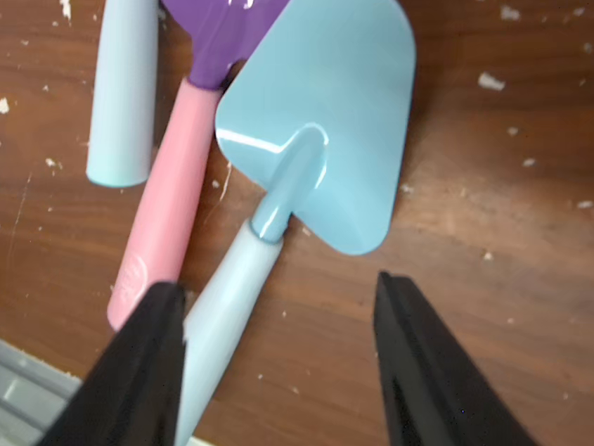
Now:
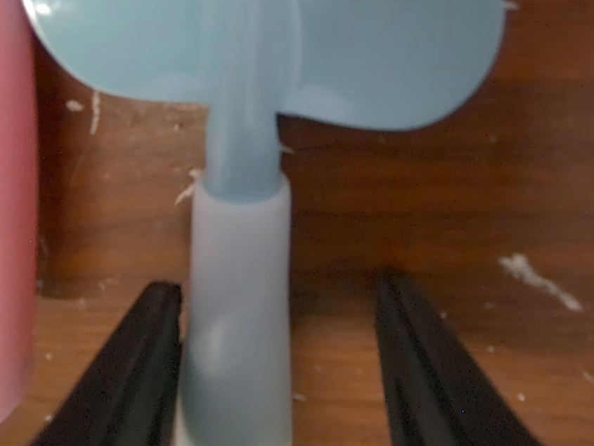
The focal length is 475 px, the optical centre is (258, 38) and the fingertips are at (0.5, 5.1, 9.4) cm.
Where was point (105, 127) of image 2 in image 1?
[227, 198]
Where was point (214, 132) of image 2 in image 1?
[263, 204]
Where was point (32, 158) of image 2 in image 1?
[195, 204]
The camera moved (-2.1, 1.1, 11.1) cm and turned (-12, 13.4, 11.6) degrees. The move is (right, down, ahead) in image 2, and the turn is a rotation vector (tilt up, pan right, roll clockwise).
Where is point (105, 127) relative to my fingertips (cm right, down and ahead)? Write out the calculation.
Same point in image 1: (227, 198)
Lens distortion: small, but non-square pixels can throw off triangulation
Depth: about 10.0 cm
Right of the camera = (x - centre x) * depth / focal length = (105 - 258) * 10.0 / 475 = -3.2 cm
Down from the camera = (y - centre y) * depth / focal length = (127 - 38) * 10.0 / 475 = 1.9 cm
From the fingertips = (right, down, depth) - fingertips = (-3.2, 1.9, 10.0) - (0.5, 5.1, 9.4) = (-3.7, -3.2, 0.6) cm
Would the fingertips close on that exact spot? no
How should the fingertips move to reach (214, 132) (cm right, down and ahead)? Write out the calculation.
Same point in image 1: (263, 204)
Lens distortion: small, but non-square pixels can throw off triangulation
Depth: about 7.8 cm
Right of the camera = (x - centre x) * depth / focal length = (214 - 258) * 7.8 / 475 = -0.7 cm
Down from the camera = (y - centre y) * depth / focal length = (132 - 38) * 7.8 / 475 = 1.5 cm
From the fingertips = (right, down, depth) - fingertips = (-0.7, 1.5, 7.8) - (0.5, 5.1, 9.4) = (-1.2, -3.6, -1.6) cm
Would the fingertips close on that exact spot? no
